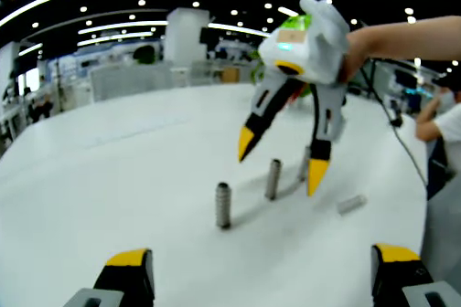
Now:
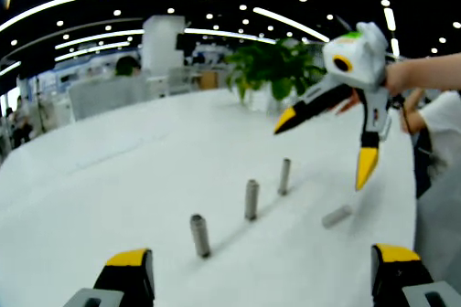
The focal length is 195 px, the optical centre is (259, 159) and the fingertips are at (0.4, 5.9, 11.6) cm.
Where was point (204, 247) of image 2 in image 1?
[225, 217]
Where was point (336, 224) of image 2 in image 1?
[350, 212]
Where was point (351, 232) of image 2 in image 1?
[364, 221]
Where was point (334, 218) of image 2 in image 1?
[349, 206]
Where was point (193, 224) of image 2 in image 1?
[218, 191]
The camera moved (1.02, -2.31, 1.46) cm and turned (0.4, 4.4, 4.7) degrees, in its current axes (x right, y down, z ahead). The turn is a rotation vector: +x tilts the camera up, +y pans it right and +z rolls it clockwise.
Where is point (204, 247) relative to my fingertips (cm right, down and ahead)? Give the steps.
Same point in image 1: (225, 217)
Lens distortion: too large to triangulate
Estimated depth ≈ 17.8 cm
Right of the camera ≈ -5.6 cm
Down from the camera ≈ 8.9 cm
From the fingertips = (right, down, depth) - fingertips = (-5.6, 8.9, 17.8) - (0.4, 5.9, 11.6) = (-6.0, 3.0, 6.2) cm
Would closing now pinch that exact spot? no
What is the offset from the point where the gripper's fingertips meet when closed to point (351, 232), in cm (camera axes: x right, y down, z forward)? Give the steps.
Same point in image 1: (364, 221)
Lens distortion: too large to triangulate
Estimated depth ≈ 22.6 cm
Right of the camera ≈ 12.2 cm
Down from the camera ≈ 9.7 cm
From the fingertips = (right, down, depth) - fingertips = (12.2, 9.7, 22.6) - (0.4, 5.9, 11.6) = (11.8, 3.8, 11.0) cm
Would closing now pinch that exact spot? no
